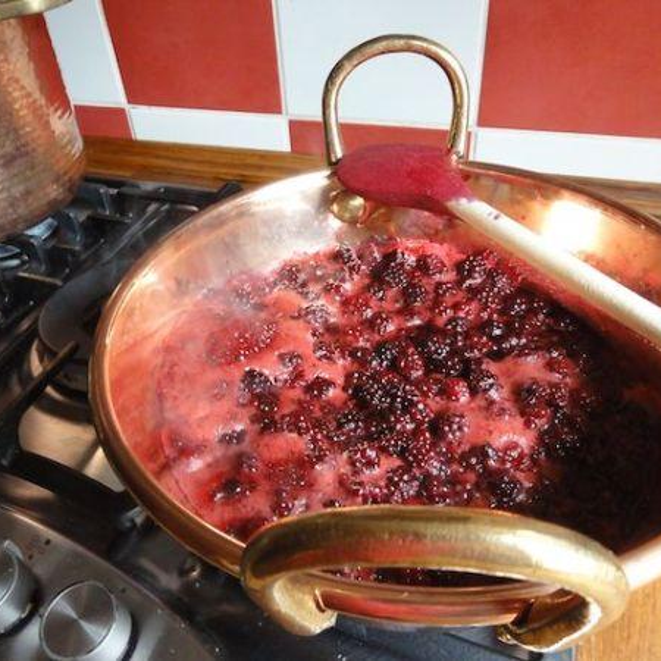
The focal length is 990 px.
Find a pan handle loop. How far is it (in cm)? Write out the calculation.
Position in the image: (435, 550)
Endpoints: (244, 553), (626, 579)
Size in the image = sqrt((626 - 244)**2 + (579 - 553)**2) = 383 px
Real size ~ 13.5 cm
Depth = focal length * real size / size in the image = 990 * 13.5 / 383 = 34.9 cm
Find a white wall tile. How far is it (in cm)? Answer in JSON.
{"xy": [591, 156], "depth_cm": 69.3}
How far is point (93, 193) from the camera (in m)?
0.666
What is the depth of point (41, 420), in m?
0.541
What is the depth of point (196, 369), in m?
0.566
